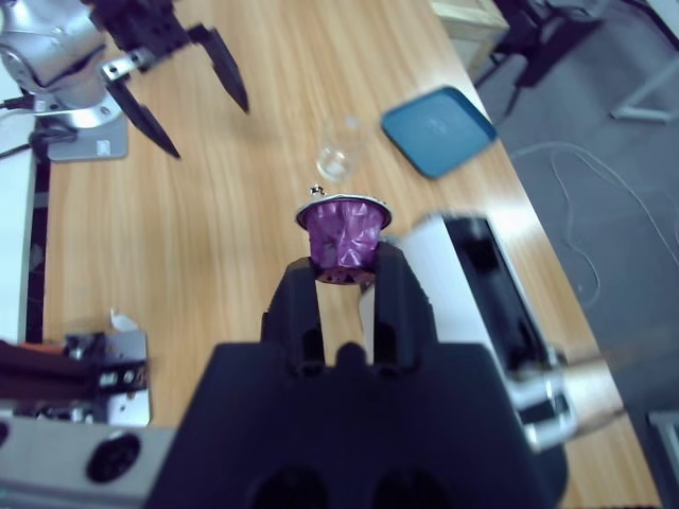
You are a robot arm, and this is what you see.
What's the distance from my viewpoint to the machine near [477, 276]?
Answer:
27.1 cm
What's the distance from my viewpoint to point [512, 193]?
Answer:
63.8 cm
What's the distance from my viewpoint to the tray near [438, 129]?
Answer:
64.6 cm
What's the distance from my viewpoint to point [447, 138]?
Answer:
64.3 cm
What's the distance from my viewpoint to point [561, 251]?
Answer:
168.2 cm
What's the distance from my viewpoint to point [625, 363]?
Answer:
153.0 cm
